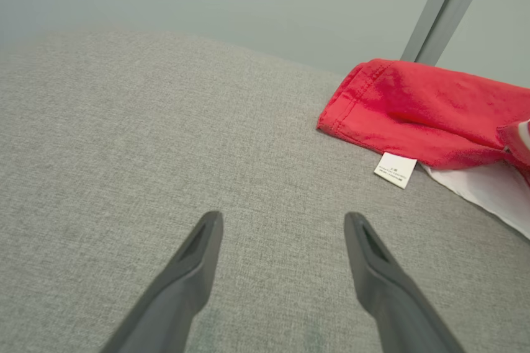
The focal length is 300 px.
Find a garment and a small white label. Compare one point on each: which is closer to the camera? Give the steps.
Garment: at (444, 117), depth ≈ 26.5 cm
Small white label: at (394, 169), depth ≈ 23.3 cm
Depths: 23.3 < 26.5
Answer: small white label
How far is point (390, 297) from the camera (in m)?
0.071
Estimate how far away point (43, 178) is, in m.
0.168
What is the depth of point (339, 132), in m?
0.248
